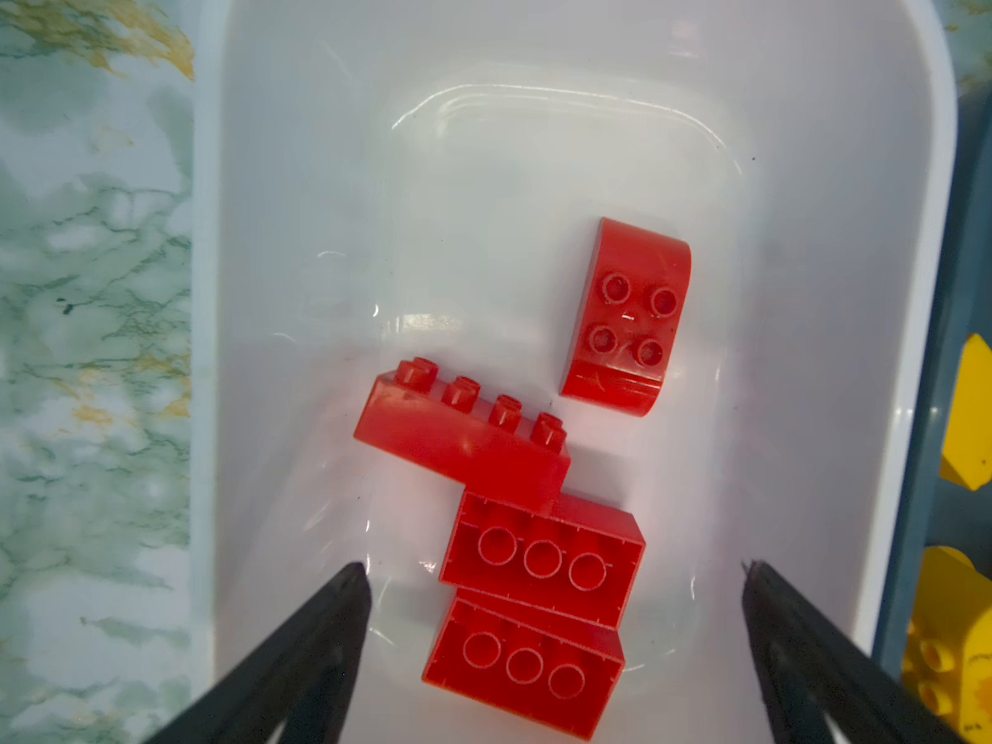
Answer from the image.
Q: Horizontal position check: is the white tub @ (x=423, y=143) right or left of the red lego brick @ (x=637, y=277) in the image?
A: left
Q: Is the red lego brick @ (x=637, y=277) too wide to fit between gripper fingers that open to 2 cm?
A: Yes.
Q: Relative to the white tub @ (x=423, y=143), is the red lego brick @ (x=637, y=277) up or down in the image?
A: down
